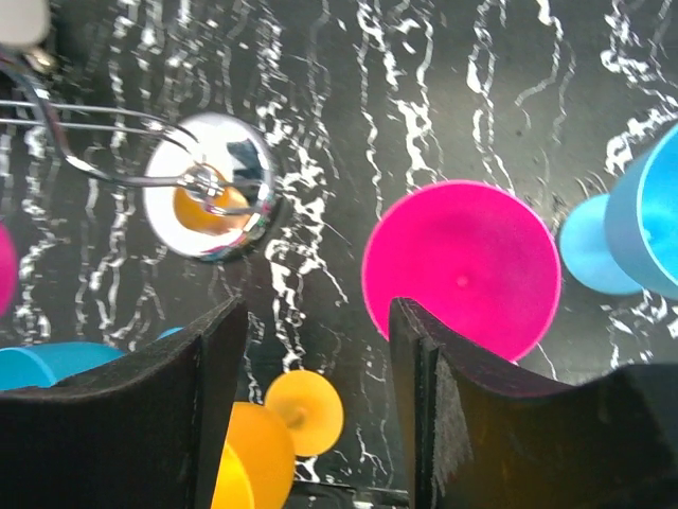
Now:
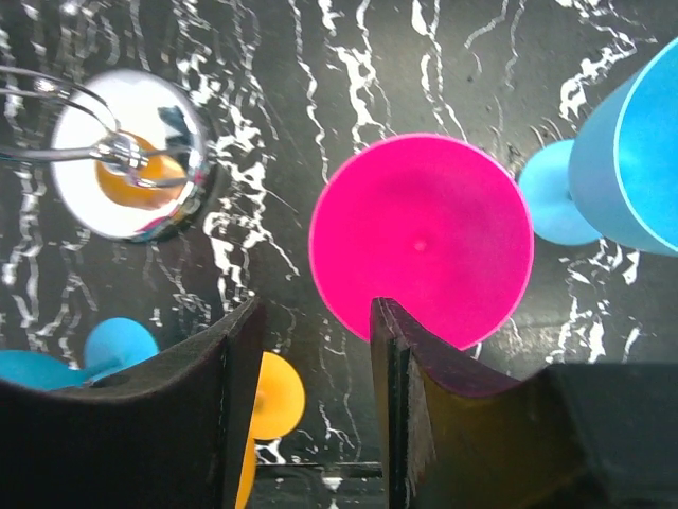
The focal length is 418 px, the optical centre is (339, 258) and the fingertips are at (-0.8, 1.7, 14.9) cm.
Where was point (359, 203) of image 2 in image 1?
[408, 236]
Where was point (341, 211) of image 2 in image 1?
[391, 242]
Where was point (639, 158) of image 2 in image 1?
[673, 213]
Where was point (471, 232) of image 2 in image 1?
[510, 272]
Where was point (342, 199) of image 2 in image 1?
[393, 235]
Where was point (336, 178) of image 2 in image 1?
[388, 216]
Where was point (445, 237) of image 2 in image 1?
[486, 275]
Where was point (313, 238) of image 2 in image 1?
[365, 267]
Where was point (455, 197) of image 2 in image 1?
[496, 240]
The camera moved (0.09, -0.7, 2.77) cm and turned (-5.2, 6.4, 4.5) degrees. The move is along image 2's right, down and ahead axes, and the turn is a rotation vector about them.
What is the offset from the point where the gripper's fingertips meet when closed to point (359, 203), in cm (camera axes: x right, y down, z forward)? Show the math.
Same point in image 1: (408, 236)
Lens distortion: small
Corrected for the turn = (408, 236) rotated by (5.2, -6.4, -4.5) degrees = (358, 195)
Shift in y = 195 - 203 = -8 px, too small to triangulate
Depth by eye ~ 18.6 cm
Right of the camera = (x - centre x) * depth / focal length = (359 - 339) * 18.6 / 418 = 0.9 cm
Down from the camera = (y - centre y) * depth / focal length = (203 - 258) * 18.6 / 418 = -2.4 cm
Offset = (right, down, depth) - fingertips = (0.9, -2.4, 18.6) - (-0.8, 1.7, 14.9) = (1.7, -4.1, 3.7) cm
Between the fingers? no
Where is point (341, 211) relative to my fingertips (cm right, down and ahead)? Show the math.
Same point in image 1: (391, 242)
Lens distortion: small
Corrected for the turn = (391, 242) rotated by (5.2, -6.4, -4.5) degrees = (341, 202)
Shift in y = 202 - 211 = -9 px, too small to triangulate
Depth by eye ~ 17.9 cm
Right of the camera = (x - centre x) * depth / focal length = (341 - 339) * 17.9 / 418 = 0.1 cm
Down from the camera = (y - centre y) * depth / focal length = (211 - 258) * 17.9 / 418 = -2.0 cm
Offset = (right, down, depth) - fingertips = (0.1, -2.0, 17.9) - (-0.8, 1.7, 14.9) = (0.9, -3.7, 3.0) cm
Between the fingers? no
